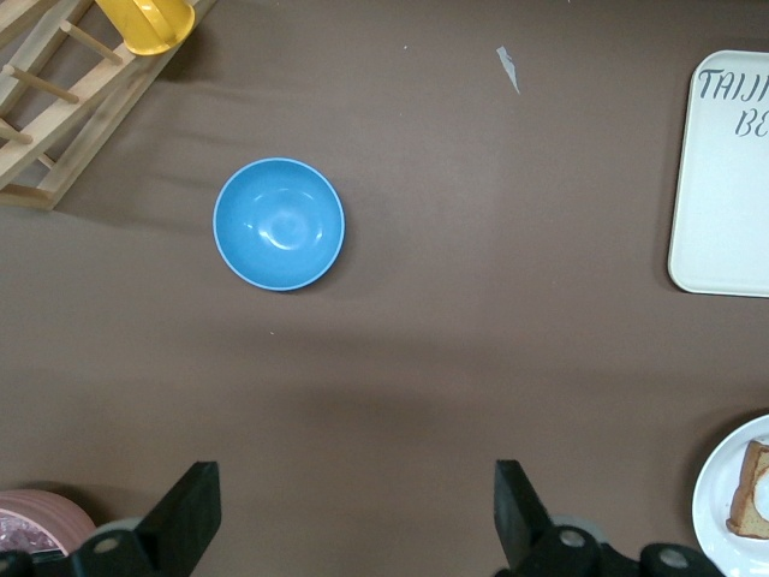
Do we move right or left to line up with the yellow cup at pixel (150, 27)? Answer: left
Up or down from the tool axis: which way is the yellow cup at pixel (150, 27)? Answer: up
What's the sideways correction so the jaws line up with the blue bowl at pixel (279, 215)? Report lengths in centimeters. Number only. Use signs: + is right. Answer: -10.9
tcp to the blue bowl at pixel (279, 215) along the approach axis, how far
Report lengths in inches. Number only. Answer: 14.0
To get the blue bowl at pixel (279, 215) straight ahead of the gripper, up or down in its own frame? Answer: up
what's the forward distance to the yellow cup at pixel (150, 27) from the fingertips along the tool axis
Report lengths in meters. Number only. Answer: 0.272
